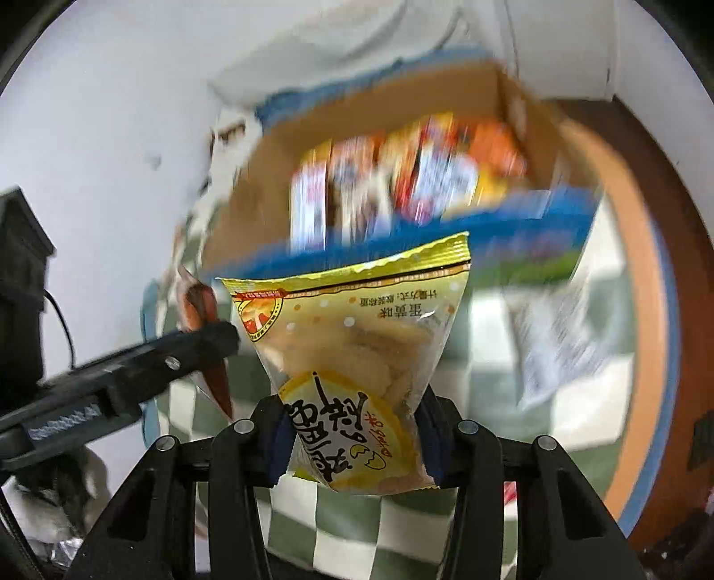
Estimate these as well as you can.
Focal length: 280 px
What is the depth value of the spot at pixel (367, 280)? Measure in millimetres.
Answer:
87
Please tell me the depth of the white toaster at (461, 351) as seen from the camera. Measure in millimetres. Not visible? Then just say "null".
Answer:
null
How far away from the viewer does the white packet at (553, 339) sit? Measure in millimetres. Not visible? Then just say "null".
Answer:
169
